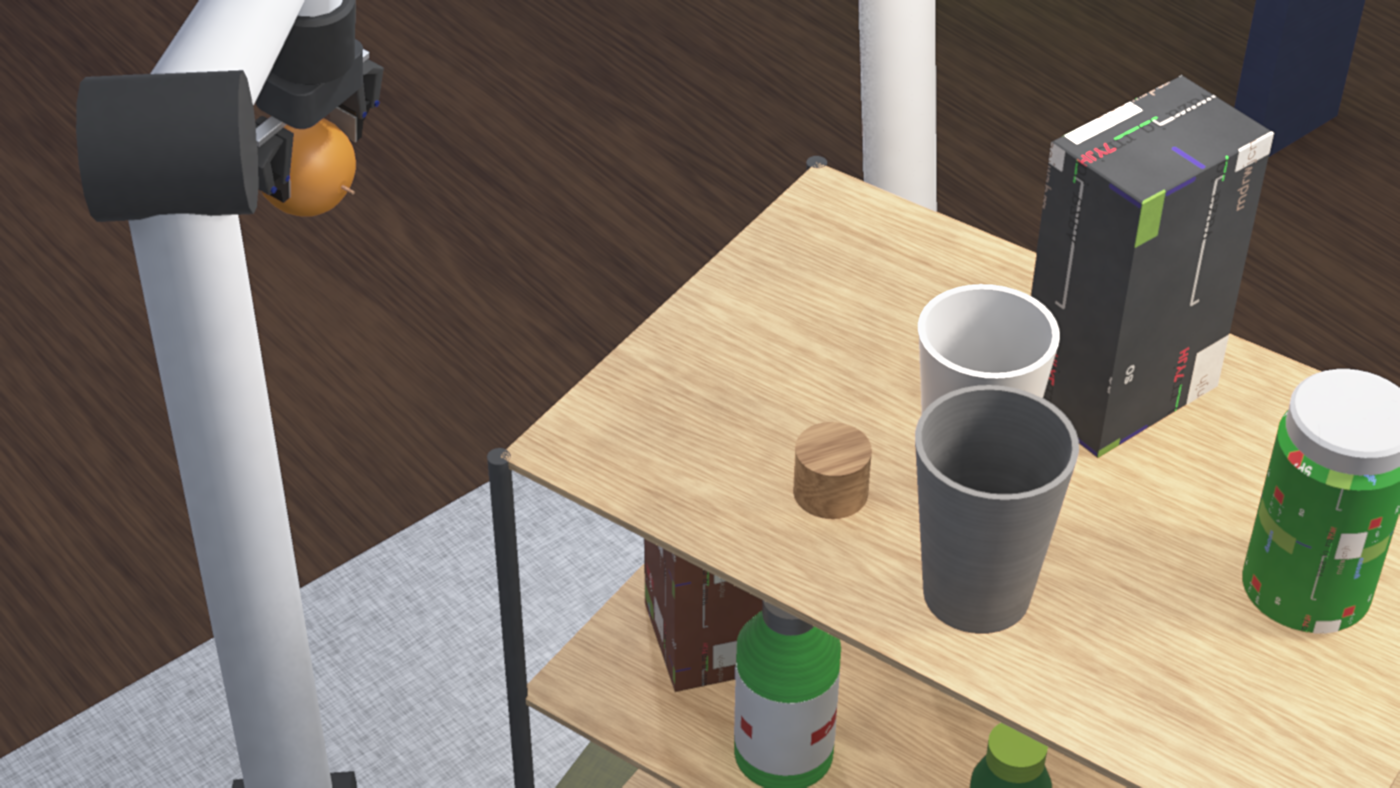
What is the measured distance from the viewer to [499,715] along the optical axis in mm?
1547

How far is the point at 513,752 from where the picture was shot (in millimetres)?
1337

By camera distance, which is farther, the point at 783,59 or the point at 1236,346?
the point at 783,59

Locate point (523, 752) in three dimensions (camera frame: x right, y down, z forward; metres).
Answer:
(-0.104, 0.211, 1.334)

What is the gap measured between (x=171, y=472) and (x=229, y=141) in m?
1.70

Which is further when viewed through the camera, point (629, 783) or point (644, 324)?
point (629, 783)

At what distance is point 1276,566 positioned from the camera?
106.8 centimetres

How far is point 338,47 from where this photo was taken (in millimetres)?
1531

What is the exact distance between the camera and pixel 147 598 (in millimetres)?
2468

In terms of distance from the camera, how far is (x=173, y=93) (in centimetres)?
97.5

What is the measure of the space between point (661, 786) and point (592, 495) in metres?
0.40

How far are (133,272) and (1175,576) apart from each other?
2.01m

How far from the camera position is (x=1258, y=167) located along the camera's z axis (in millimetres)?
1111

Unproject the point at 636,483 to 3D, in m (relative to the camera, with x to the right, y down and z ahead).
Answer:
(-0.032, 0.046, 1.161)

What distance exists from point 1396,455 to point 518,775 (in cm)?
57.5

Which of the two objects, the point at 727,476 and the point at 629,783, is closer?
the point at 727,476

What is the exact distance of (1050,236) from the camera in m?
1.13
